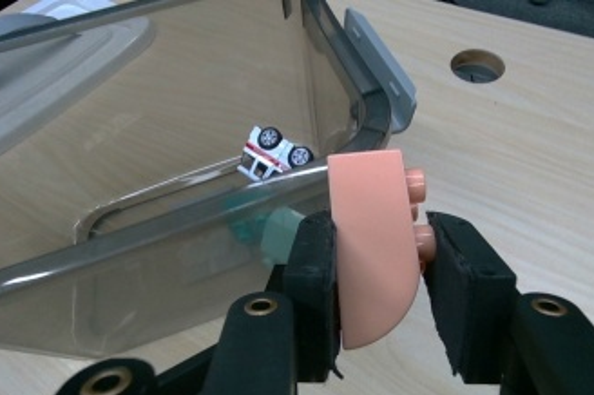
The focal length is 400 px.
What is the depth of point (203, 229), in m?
0.14
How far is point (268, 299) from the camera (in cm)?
7.1
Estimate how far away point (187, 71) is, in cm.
26.1
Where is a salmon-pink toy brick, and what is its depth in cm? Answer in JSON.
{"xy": [375, 243], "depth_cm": 9.1}
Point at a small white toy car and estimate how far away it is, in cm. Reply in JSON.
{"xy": [272, 153], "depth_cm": 26.9}
